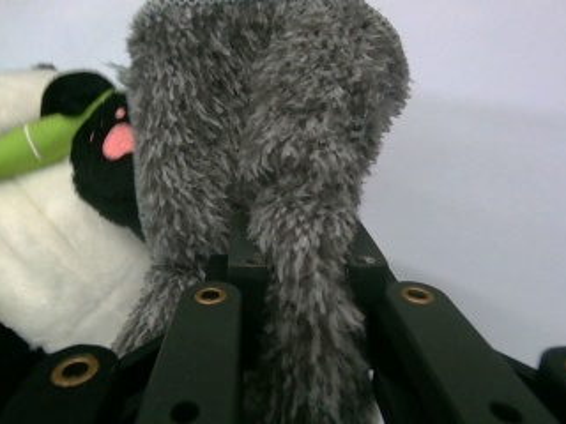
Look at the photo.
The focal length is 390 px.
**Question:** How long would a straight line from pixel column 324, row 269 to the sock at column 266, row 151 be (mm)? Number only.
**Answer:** 30

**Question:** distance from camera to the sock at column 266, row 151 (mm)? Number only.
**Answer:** 86

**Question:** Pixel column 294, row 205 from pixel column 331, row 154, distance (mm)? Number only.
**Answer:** 14

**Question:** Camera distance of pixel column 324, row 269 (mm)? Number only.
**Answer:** 76

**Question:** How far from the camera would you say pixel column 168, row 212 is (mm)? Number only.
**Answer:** 92

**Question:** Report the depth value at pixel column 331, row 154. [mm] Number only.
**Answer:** 84

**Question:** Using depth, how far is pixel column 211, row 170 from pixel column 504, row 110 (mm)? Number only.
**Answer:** 201

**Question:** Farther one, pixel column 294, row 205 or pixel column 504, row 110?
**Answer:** pixel column 504, row 110

